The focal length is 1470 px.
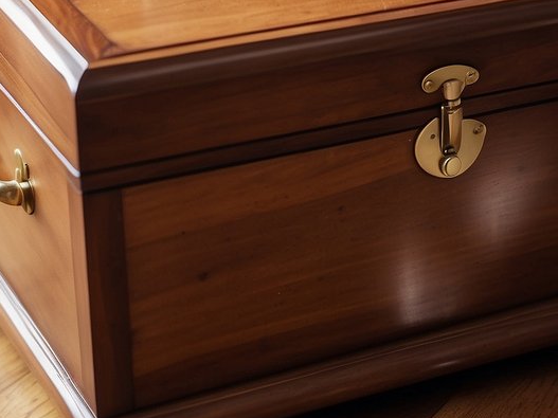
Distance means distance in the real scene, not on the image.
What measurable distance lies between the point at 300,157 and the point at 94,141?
169 millimetres

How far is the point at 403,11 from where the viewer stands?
1186 millimetres

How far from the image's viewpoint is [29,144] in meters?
1.24

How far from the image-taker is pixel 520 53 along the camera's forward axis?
122 centimetres

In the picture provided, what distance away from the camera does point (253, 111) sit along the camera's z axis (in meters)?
1.14

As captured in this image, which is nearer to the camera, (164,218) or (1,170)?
(164,218)

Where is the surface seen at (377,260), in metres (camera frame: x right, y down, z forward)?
(0.08, 0.04, 1.25)

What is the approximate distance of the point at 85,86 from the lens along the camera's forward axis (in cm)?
109

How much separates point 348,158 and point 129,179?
184 millimetres

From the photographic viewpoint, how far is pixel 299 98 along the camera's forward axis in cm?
115

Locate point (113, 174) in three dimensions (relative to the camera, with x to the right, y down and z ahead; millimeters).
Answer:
(-124, -26, 1122)

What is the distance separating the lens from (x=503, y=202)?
1.28 metres

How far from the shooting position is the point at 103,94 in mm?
1093

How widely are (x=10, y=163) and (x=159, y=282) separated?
23cm

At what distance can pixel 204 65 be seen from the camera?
1116 mm

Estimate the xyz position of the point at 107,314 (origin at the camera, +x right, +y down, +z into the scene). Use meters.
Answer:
(-0.13, 0.08, 1.17)

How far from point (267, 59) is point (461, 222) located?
0.25 metres

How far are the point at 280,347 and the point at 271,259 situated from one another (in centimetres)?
9

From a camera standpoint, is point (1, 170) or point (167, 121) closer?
point (167, 121)

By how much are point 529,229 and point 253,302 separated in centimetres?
27
